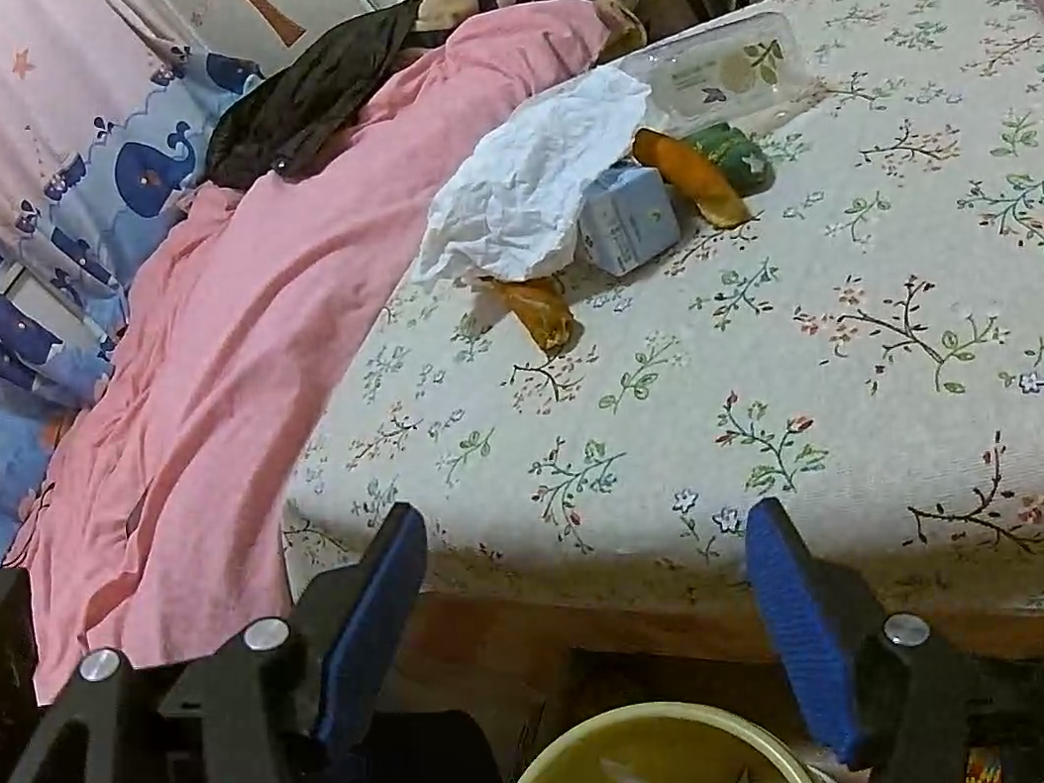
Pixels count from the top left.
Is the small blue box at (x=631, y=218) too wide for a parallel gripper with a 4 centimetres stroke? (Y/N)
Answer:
Y
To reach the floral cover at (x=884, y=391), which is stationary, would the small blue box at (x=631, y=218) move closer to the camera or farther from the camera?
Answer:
closer
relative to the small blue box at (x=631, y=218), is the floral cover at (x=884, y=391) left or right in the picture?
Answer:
right
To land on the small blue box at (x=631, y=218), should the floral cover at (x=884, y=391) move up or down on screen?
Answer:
up
